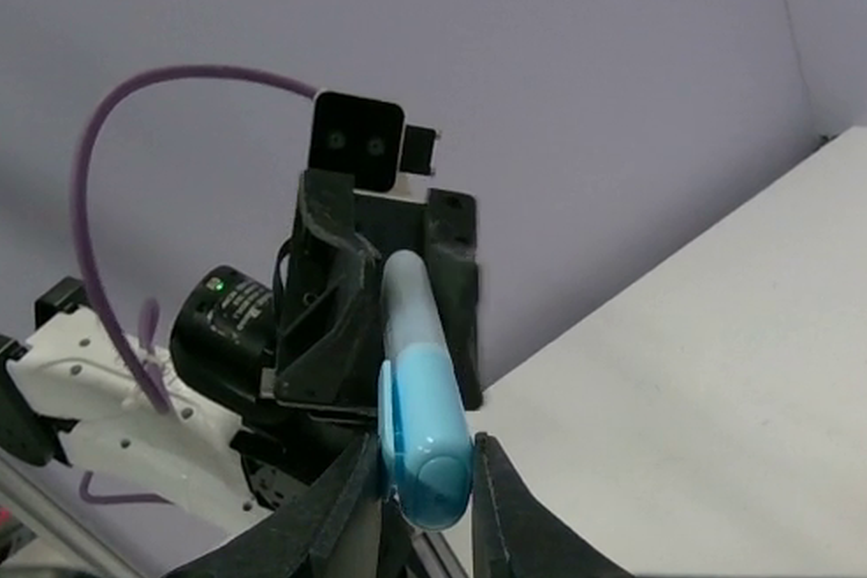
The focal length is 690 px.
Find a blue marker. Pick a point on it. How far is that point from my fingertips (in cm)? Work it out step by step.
Where the fingertips would meet: pixel (426, 454), depth: about 14.9 cm
Blue marker: pixel (424, 427), depth: about 13.8 cm
Ahead = object depth - fingertip depth = 13.8 - 14.9 = -1.1 cm
Right of the fingertips: about 0.0 cm
Down from the fingertips: about -0.7 cm
Total distance = sqrt(ahead^2 + right^2 + down^2) = sqrt((-1.1)^2 + 0.0^2 + (-0.7)^2) = 1.3 cm
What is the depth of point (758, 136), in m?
0.879
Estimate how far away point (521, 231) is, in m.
0.804
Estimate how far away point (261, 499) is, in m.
0.429
